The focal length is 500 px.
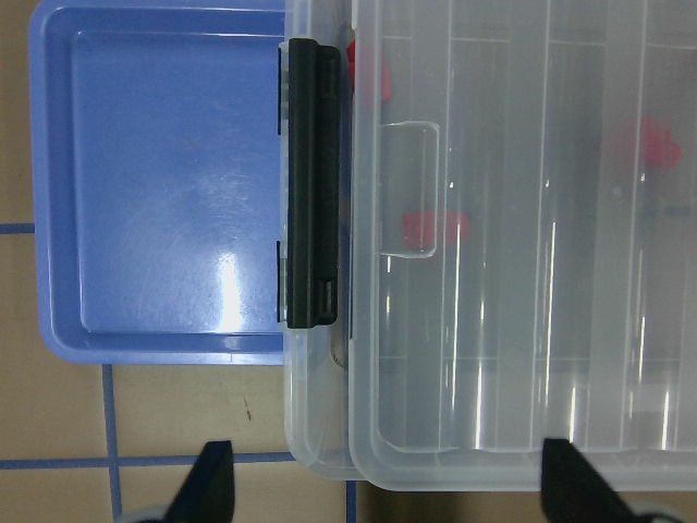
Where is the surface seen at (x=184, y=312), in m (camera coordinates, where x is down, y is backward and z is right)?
(0.050, -0.491, -0.164)

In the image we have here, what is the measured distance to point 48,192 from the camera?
17.88 inches

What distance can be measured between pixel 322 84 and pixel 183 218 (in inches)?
9.18

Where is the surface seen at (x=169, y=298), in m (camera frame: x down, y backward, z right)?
(0.036, -0.490, -0.179)

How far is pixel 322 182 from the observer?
0.318 meters

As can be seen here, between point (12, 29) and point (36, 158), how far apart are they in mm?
129

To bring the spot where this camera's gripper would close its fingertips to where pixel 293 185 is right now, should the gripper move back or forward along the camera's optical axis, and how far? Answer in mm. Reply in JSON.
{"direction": "forward", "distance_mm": 152}

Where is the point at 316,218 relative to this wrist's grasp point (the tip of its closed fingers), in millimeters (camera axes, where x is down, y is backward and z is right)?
(-85, -158, -35)

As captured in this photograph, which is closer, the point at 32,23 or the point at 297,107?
the point at 297,107

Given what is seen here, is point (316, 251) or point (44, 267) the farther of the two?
point (44, 267)

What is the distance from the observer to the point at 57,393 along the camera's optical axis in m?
0.496

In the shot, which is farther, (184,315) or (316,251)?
(184,315)

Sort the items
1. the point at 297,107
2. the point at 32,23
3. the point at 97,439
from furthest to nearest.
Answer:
the point at 97,439, the point at 32,23, the point at 297,107

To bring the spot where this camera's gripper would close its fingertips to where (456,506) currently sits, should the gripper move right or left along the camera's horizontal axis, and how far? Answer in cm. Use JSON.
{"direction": "right", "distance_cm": 9.5}

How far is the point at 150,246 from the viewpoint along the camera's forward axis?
0.485m

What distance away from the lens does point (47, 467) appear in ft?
1.651

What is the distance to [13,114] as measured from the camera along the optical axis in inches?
18.63

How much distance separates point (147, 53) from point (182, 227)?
0.537 ft

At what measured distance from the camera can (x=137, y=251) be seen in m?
0.485

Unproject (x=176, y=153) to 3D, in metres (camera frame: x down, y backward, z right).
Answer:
(-0.102, -0.478, -0.167)

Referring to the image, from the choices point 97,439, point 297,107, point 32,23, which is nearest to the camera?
point 297,107

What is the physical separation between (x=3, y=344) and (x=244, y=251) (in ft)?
0.834

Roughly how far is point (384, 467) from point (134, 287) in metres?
0.303

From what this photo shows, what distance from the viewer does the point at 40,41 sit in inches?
17.50

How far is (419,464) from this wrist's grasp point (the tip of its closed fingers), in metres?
0.191

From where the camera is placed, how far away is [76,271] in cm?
48.3

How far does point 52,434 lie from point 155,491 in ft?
0.383
